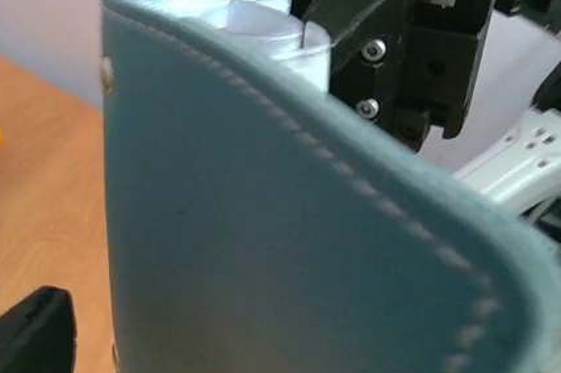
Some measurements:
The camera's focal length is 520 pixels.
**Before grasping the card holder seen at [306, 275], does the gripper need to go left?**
no

